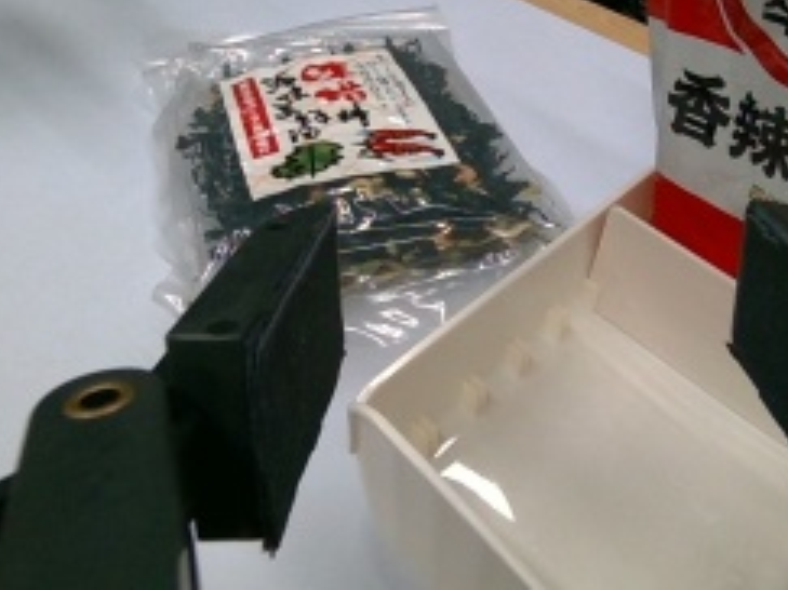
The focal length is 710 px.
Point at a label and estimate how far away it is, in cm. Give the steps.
Position in the image: (329, 115)
Edge pixels: (236, 137), (424, 103)
Size in the image = √((424 − 236)² + (137 − 103)²) = 191 px
True size ≈ 9.8 cm
Depth = focal length × true size ÷ size in the image = 710 × 9.8 ÷ 191 = 36.4 cm
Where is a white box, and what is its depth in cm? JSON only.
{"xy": [578, 461], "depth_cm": 25.6}
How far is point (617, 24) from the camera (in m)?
0.544
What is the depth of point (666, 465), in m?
0.258
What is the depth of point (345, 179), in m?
0.323
